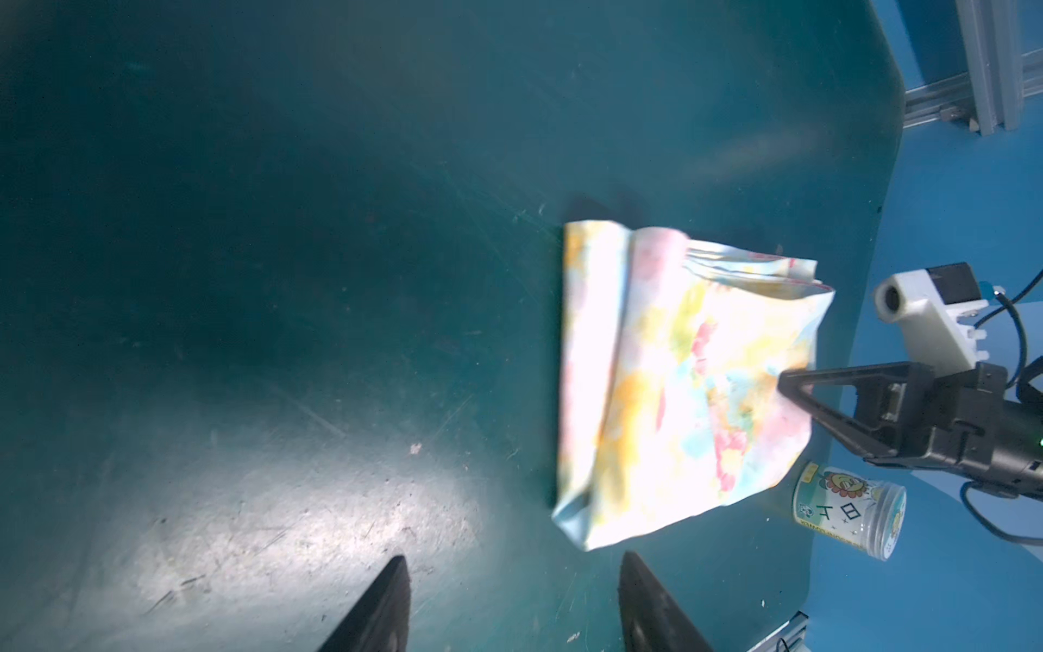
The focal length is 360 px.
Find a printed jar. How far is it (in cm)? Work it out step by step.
Location: (847, 511)
Opposite edges: (837, 539), (859, 477)
Span in pixels = sqrt((859 - 837)^2 + (539 - 477)^2) = 66 px
Actual span ≈ 7.4 cm
Distance from the camera = focal length * actual span / span in pixels = 360 * 7.4 / 66 = 40.4 cm
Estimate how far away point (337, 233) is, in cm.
14.0
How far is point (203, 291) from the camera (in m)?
0.120
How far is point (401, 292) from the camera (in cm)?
15.6
